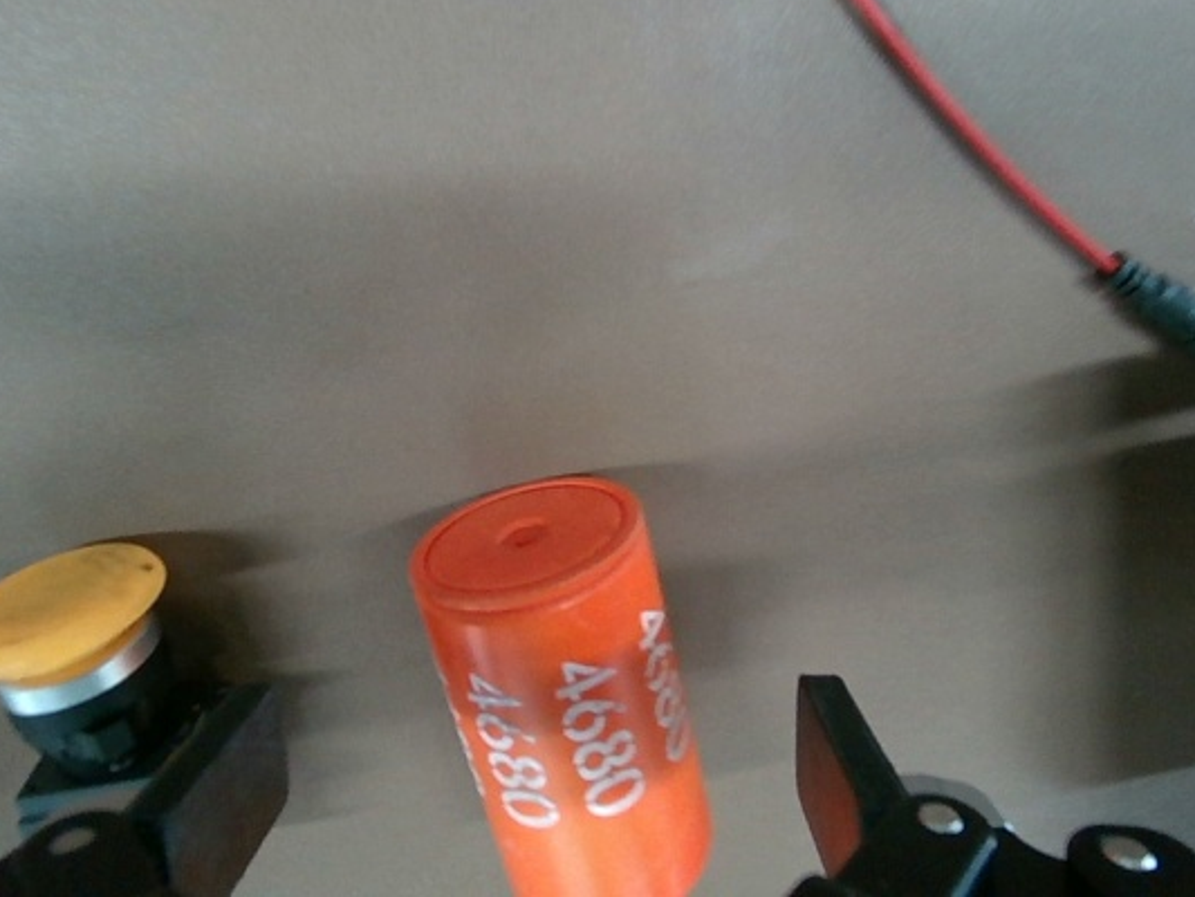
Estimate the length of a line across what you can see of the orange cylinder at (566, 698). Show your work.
Physical size: about 4.5 cm
Opposite edges: (455, 724), (680, 673)
Size in pixels = sqrt((680 - 455)^2 + (724 - 673)^2) = 231 px
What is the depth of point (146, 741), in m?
0.17
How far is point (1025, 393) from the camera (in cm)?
18.9
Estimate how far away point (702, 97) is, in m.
0.17
